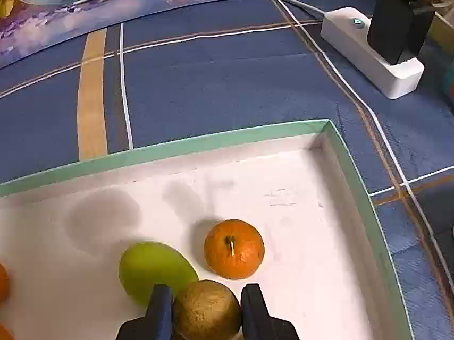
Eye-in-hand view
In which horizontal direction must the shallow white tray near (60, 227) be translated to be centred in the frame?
right

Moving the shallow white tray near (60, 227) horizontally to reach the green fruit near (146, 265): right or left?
right

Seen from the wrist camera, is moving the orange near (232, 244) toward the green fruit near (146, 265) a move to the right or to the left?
left

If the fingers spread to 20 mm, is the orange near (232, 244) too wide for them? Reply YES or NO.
YES

